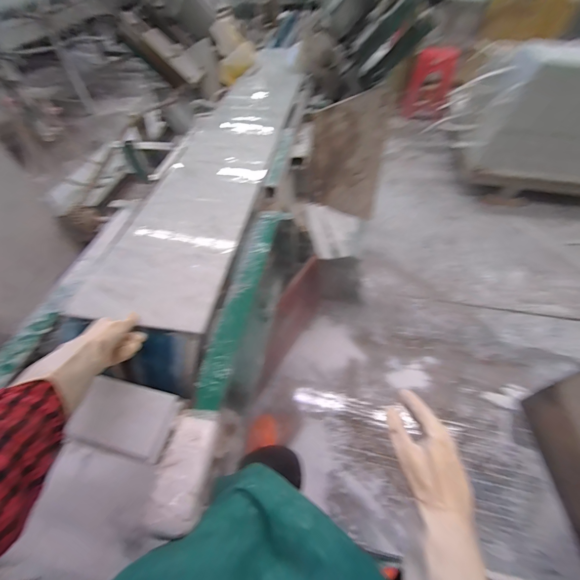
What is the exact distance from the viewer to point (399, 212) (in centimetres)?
182.1

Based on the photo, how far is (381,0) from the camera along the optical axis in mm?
1030

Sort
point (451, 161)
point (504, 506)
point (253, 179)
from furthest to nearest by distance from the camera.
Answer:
point (451, 161), point (504, 506), point (253, 179)

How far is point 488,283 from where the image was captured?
4.888 feet

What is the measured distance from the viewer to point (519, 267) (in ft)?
5.00

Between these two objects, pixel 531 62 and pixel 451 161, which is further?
pixel 451 161

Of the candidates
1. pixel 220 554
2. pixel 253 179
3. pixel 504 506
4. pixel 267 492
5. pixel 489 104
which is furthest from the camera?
pixel 489 104

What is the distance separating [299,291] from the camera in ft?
3.62

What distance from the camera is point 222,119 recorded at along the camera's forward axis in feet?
3.97

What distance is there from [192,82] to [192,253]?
3.355 ft

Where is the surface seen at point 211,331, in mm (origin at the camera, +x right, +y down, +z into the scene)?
(-161, 84, 583)

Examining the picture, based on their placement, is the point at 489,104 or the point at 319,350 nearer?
the point at 319,350

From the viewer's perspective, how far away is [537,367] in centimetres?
119.6

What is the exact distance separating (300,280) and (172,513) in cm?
78.7

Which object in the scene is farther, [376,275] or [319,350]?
[376,275]

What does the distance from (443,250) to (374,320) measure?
0.64m

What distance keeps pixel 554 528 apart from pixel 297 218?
4.556ft

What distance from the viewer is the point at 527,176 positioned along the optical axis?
66.60 inches

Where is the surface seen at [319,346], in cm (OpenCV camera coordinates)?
(13.8, 26.8, 135.6)

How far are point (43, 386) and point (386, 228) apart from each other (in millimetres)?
1714

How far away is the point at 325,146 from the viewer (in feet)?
3.91

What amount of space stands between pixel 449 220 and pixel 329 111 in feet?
3.57

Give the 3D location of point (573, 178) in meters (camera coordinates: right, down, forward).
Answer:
(1.592, -0.624, 1.604)
